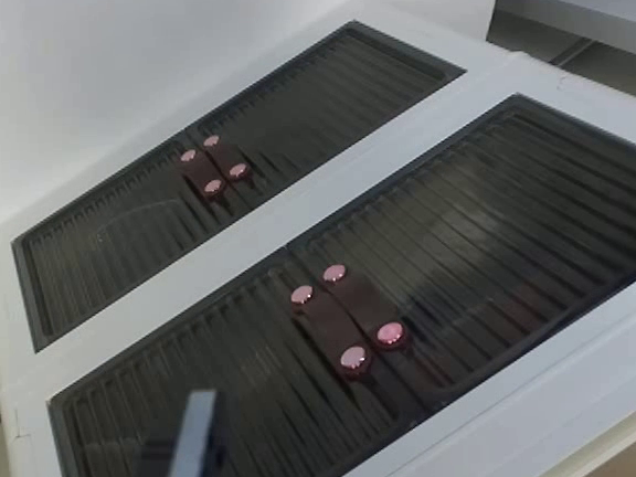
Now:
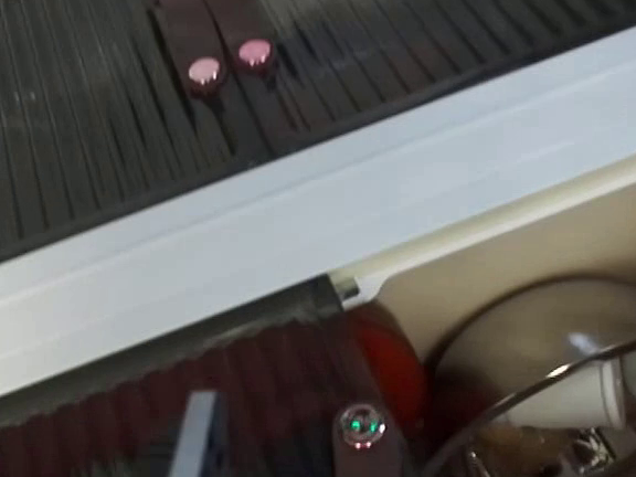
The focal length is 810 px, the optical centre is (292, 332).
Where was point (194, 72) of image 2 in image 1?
[345, 360]
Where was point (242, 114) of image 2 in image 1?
[393, 383]
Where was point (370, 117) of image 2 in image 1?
[502, 361]
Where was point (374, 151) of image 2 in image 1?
[515, 388]
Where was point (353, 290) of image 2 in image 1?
out of view
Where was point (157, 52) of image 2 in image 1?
[309, 350]
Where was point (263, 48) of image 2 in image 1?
[396, 327]
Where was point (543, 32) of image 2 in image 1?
[624, 259]
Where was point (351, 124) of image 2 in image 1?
[488, 370]
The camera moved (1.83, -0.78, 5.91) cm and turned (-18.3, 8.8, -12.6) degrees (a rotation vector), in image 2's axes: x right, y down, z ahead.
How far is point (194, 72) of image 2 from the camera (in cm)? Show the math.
Match in image 1: (345, 360)
Lens distortion: small
With the camera's turn undone = (345, 360) rotated by (18.3, -8.8, 12.6) degrees = (242, 94)
Parallax in x = 242 - 194 = 48 px
Pixels from centre = 242 - 292 = -50 px
Depth = (focal length * move right - pixels from centre * move ahead) / parallax = (810 * 1.83 - (-50) * 5.91) / 48 = (1482.3 - (-295.5)) / 48 = 1777.8 / 48 = 37.0 cm
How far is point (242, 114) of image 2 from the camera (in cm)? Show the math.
Match in image 1: (393, 383)
Lens distortion: small
With the camera's turn undone = (393, 383) rotated by (18.3, -8.8, 12.6) degrees = (284, 129)
Parallax in x = 284 - 242 = 42 px
Pixels from centre = 284 - 292 = -8 px
Depth = (focal length * move right - pixels from centre * move ahead) / parallax = (810 * 1.83 - (-8) * 5.91) / 42 = (1482.3 - (-47.28)) / 42 = 1529.58 / 42 = 36.4 cm
